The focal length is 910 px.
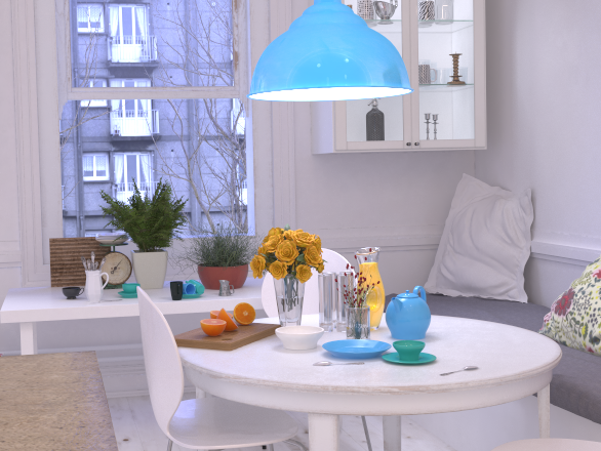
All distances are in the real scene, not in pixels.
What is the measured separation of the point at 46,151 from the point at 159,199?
34.6 inches

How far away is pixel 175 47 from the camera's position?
485 centimetres

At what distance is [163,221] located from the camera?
416cm

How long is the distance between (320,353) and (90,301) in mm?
1493

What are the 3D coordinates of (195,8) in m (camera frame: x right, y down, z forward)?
(-0.57, -1.17, 4.87)

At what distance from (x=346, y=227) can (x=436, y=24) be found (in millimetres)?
1168

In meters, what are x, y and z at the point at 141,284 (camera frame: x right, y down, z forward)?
(-0.74, 0.27, 4.16)

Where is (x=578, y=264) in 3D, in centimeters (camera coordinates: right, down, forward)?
(124, 18, 421)

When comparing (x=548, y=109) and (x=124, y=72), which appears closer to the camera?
(x=548, y=109)

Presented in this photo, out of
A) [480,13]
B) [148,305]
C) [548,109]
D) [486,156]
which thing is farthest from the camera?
[486,156]

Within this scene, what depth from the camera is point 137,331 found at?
4.74 m

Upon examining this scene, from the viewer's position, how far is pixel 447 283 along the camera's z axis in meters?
4.83

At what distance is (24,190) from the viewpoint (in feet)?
14.9

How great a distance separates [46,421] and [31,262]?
3559 mm

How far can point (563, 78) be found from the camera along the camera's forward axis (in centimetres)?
429

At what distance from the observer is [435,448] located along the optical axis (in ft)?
12.5

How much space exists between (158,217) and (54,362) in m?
2.67

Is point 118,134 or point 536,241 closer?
point 536,241

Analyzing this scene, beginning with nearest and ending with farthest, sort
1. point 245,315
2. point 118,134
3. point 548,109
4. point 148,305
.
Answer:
point 148,305, point 245,315, point 548,109, point 118,134

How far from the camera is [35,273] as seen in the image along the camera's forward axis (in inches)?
180

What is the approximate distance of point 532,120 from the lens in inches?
180

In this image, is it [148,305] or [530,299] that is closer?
[148,305]

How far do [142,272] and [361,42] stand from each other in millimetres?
1731
